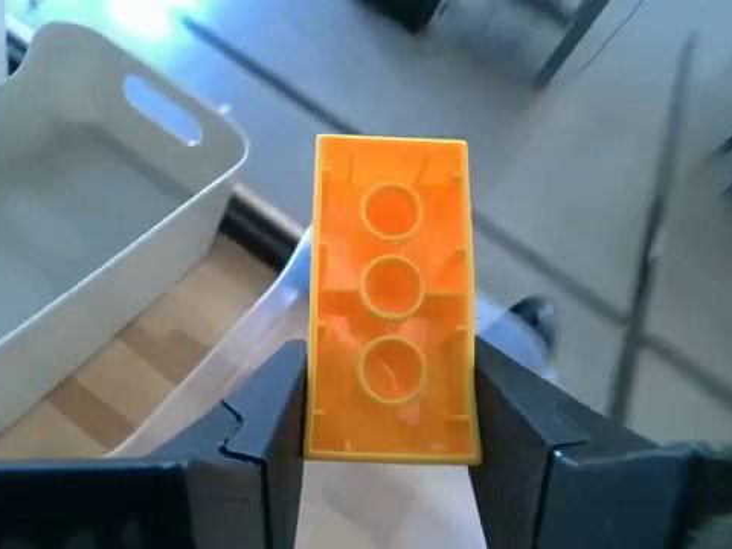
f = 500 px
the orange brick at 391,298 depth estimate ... 10cm.
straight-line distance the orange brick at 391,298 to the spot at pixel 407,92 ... 230cm.
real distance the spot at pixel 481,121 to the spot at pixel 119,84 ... 224cm.
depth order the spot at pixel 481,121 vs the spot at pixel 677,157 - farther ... The spot at pixel 677,157.
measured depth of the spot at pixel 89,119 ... 31cm.
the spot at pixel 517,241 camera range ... 191cm.
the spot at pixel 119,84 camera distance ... 28cm.
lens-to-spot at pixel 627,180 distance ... 252cm.
